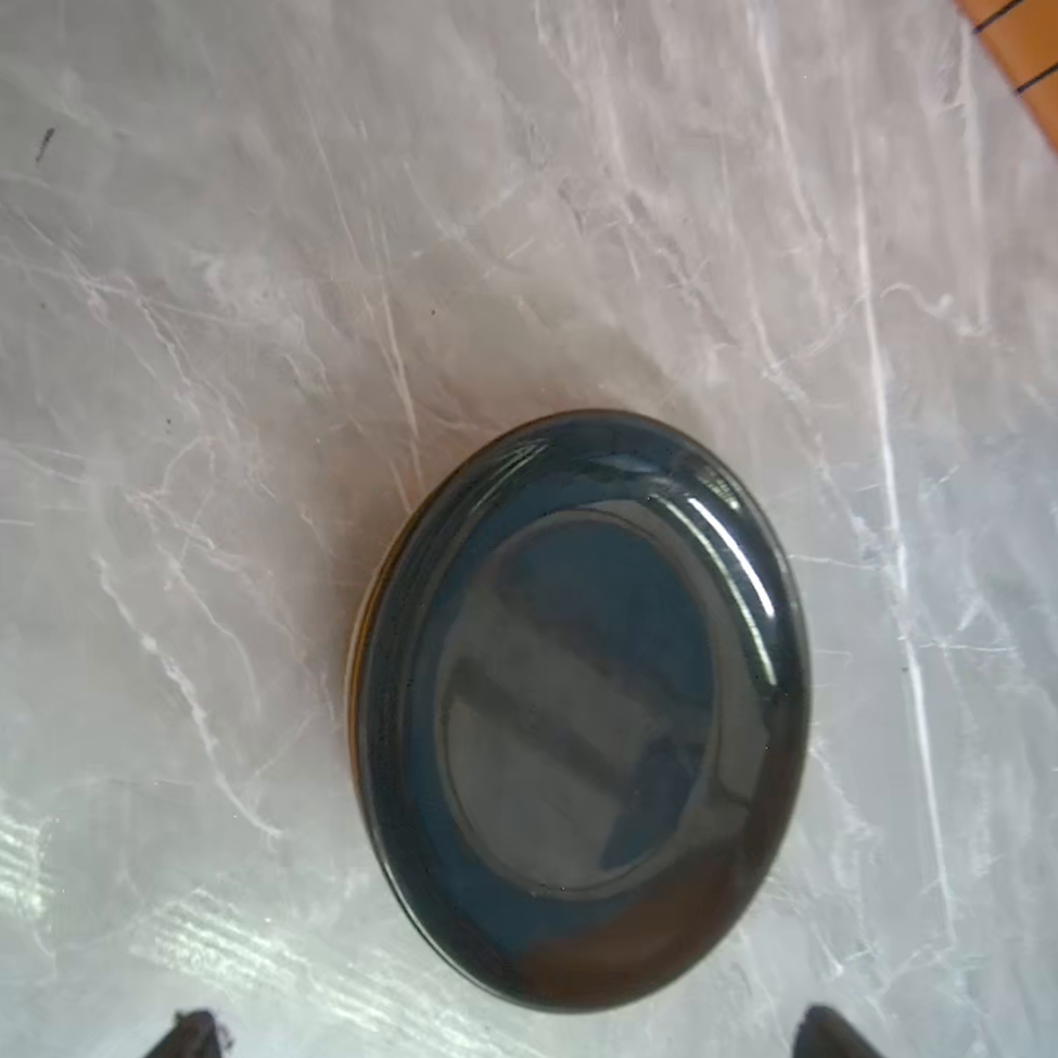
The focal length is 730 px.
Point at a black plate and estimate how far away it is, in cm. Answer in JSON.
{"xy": [577, 711], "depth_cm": 21.0}
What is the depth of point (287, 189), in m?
0.201
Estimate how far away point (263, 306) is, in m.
0.200
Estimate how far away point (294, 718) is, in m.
0.206
